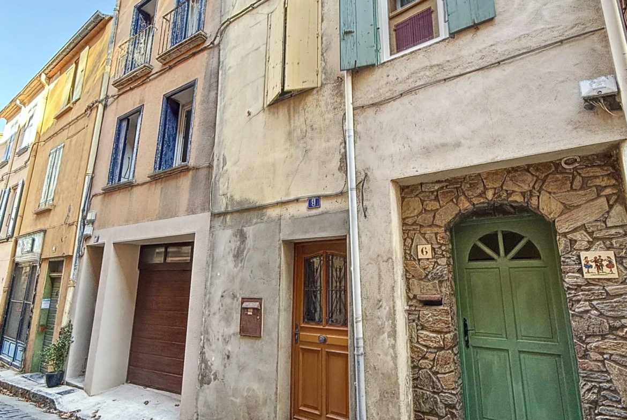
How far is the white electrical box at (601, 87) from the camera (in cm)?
277.0
